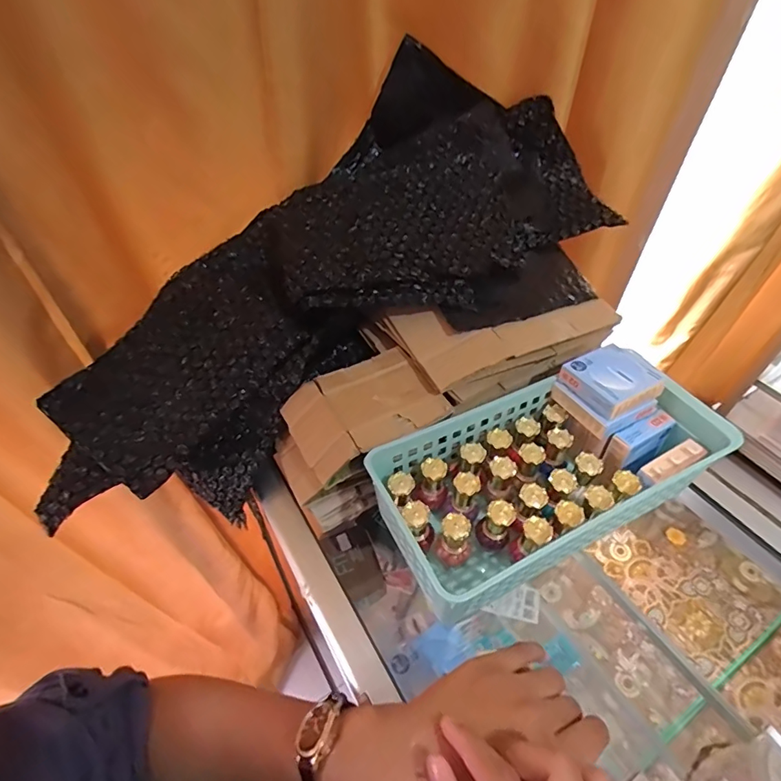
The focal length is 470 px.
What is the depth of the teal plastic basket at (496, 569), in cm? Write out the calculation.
Edge pixels: (404, 560), (697, 397)
Physical size ≈ 29.4 cm
Apparent size = √((697 - 404)² + (560 - 397)²) = 335 px
Distance = focal length × physical size / apparent size = 470 × 29.4 / 335 = 41.2 cm
